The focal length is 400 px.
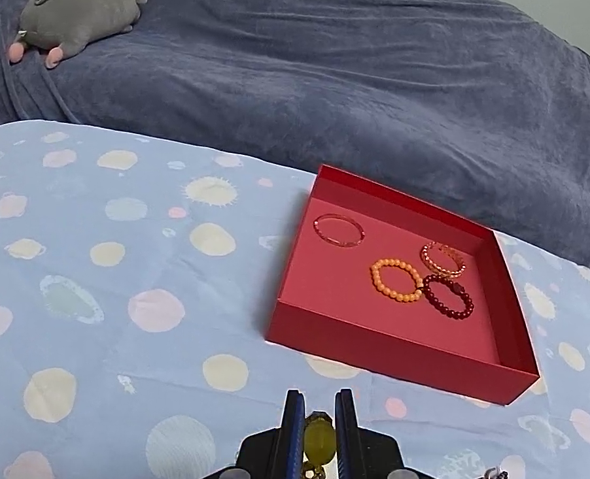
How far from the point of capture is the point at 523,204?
997mm

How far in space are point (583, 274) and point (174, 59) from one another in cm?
106.0

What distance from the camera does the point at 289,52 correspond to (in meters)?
1.171

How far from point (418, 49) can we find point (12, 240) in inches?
49.58

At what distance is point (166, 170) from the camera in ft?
1.582

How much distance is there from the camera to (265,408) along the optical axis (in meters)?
0.267

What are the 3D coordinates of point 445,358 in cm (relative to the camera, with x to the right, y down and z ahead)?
(11.9, 9.3, 29.4)

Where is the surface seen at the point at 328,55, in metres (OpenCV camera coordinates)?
(0.097, -0.582, 1.173)

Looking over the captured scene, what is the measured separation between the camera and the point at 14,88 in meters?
0.819

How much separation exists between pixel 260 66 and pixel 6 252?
3.011ft

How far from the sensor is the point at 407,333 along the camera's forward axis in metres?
0.366

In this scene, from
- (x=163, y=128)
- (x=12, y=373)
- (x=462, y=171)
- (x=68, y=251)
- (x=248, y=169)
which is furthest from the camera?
(x=462, y=171)

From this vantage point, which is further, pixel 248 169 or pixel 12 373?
pixel 248 169

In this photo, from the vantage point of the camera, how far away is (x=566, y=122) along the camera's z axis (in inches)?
47.68

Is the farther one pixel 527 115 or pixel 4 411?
pixel 527 115

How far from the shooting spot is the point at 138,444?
22.3cm

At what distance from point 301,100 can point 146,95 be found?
37.4cm

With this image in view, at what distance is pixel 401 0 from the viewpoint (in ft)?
3.913

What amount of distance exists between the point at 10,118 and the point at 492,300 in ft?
3.773

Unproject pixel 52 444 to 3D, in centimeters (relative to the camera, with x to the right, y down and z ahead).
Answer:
(-16.2, 12.6, 20.3)

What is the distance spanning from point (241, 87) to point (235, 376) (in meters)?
0.800

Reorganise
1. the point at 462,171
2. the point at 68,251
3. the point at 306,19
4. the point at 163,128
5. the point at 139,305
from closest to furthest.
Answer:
the point at 139,305
the point at 68,251
the point at 163,128
the point at 462,171
the point at 306,19

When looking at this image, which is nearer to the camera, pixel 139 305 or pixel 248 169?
pixel 139 305
